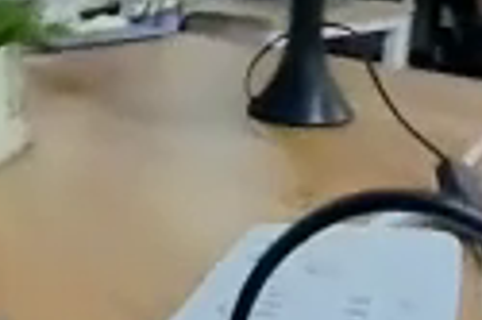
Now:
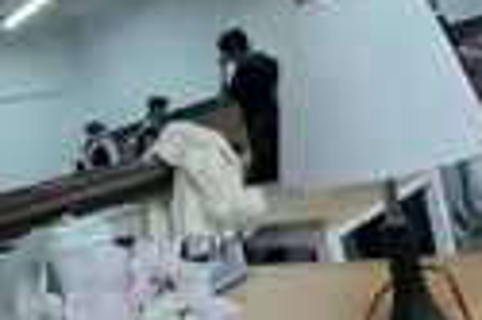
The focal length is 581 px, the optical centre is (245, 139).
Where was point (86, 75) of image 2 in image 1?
out of view
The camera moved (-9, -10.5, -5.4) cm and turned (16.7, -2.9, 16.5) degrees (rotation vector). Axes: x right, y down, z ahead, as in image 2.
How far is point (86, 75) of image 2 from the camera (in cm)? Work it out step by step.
In image 1: out of view, so can't triangulate
Depth by eye: about 588.1 cm
